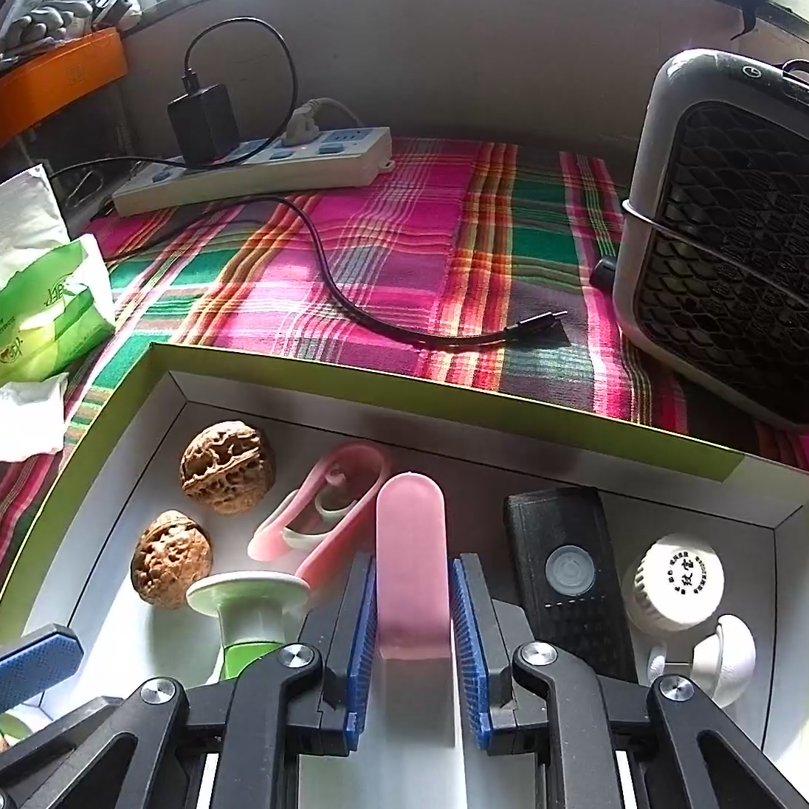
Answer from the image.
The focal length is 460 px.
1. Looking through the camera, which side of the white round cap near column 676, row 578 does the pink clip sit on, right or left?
Left.
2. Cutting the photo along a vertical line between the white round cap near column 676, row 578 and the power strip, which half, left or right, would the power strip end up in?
Left.
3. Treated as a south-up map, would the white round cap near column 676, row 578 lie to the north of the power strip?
Yes.
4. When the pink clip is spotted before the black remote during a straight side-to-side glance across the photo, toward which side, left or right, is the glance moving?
Right.
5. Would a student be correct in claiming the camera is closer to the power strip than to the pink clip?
No.
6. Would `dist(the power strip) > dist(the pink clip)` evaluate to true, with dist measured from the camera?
Yes.
